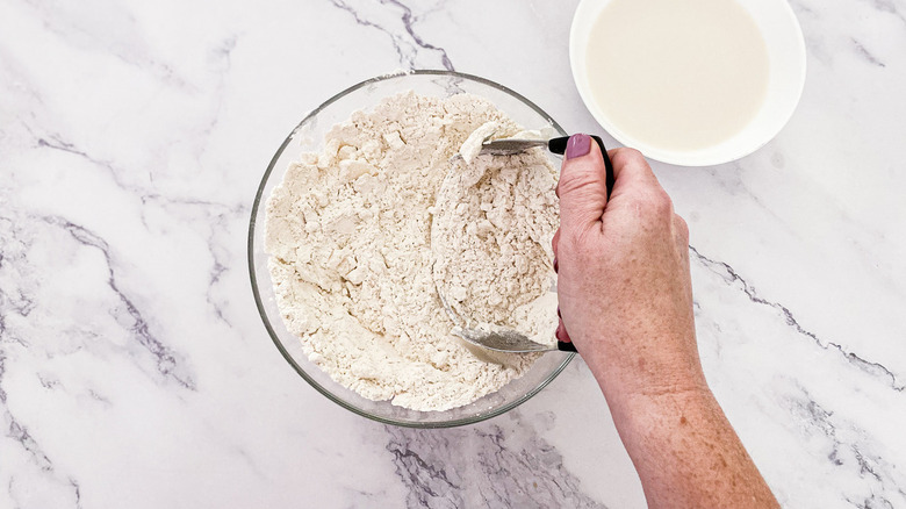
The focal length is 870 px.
Operator: What distance separates the glass mixing bowl near x=315, y=141 from the camera in cm? Format: JSON
Robot: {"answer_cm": 63.9}
Operator: For the clear glass bowl rim and the spot at x=661, y=355, which is farther from the camera? Format: JSON
Robot: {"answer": "clear glass bowl rim"}
Operator: Depth-wise, the spot at x=488, y=2 or the spot at x=609, y=323: which comes first? Format: JSON
Robot: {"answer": "spot at x=609, y=323"}
Operator: I'd like to know the distance between the clear glass bowl rim near x=261, y=303 and the glass mixing bowl near x=315, y=141. Give it in cm. Format: JSON
Robot: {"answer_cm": 12.5}
Operator: From this vantage point, how far off is the spot at x=180, y=291 in cm? Format: JSON
Robot: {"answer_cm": 70.1}
